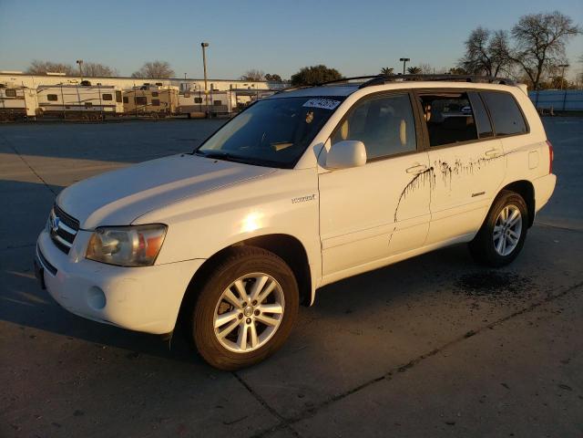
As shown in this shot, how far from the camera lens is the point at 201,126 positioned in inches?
1142

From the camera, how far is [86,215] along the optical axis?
2809 mm

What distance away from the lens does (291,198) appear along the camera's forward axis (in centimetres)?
303

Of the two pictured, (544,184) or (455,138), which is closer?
(455,138)

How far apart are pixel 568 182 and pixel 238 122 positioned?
7.59 m

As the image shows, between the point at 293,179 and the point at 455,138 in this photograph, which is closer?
the point at 293,179

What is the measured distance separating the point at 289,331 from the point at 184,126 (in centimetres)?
2734

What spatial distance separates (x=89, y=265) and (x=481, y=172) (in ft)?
10.8

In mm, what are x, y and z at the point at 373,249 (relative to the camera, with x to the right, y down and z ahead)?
(615, 230, 3541)

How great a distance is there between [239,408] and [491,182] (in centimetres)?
304

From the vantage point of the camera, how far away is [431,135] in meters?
3.92

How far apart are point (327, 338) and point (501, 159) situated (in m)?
2.40

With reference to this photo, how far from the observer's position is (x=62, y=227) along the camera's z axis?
3029 mm

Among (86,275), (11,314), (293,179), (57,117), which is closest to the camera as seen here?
(86,275)

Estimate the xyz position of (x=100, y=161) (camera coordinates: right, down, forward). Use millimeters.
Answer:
(-5155, -1563, 12688)

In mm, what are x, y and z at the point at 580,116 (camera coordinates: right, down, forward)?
(24363, -8632, 39562)

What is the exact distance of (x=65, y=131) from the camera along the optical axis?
24016 millimetres

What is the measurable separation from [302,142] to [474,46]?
73.7 m

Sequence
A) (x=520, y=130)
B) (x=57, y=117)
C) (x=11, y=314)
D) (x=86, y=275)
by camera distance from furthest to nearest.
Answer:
(x=57, y=117) > (x=520, y=130) > (x=11, y=314) > (x=86, y=275)

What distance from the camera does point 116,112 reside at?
139 ft

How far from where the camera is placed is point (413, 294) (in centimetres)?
416

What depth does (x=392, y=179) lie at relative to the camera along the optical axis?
353 centimetres
